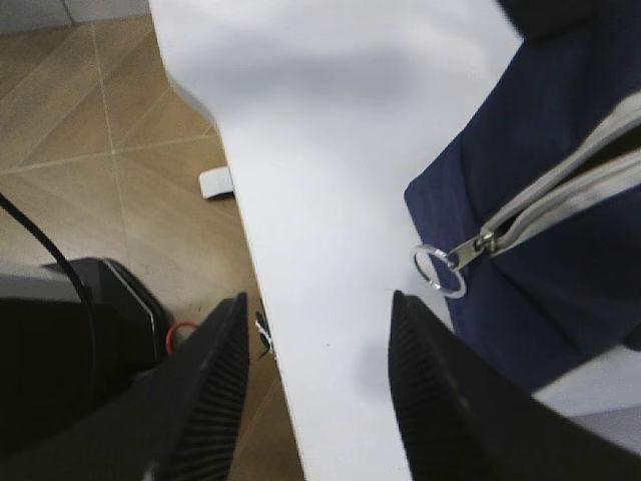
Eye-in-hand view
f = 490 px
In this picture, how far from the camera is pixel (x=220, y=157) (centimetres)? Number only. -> 112.6
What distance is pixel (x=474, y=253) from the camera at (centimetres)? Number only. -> 19.8
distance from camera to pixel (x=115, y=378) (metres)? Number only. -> 0.746
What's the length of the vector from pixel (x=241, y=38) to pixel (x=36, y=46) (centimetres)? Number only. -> 112.4
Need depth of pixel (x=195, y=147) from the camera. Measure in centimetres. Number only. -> 113.2
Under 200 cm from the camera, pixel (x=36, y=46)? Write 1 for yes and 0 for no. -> 1
